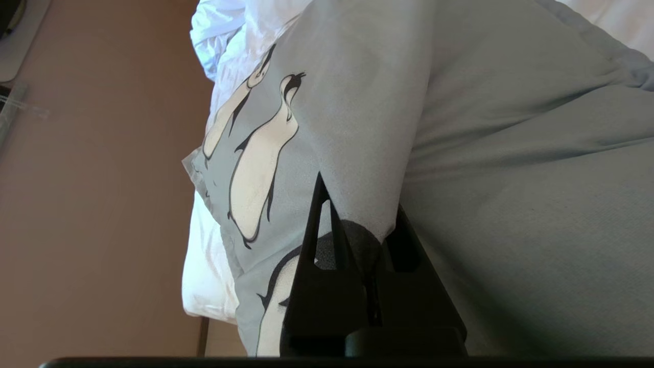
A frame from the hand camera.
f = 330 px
Q: Which has the larger depth value, the spot at pixel (128,82) or the spot at pixel (36,57)?
A: That's the spot at pixel (128,82).
Q: Is the separation between the spot at pixel (184,79) and the camera under 0.9 m? True or false?
A: False.
Q: I'm trying to tell which is farther from the camera, the spot at pixel (30,142) or the spot at pixel (163,207).
A: The spot at pixel (163,207), by depth.
Q: What's the distance between the spot at pixel (36,57) and the spot at pixel (184,79)? No need to be exact.
A: I'd say 0.7 m.
Q: Camera distance of the spot at pixel (232,26)? No need to be exact.
A: The camera is 1.2 m from the spot at pixel (232,26).
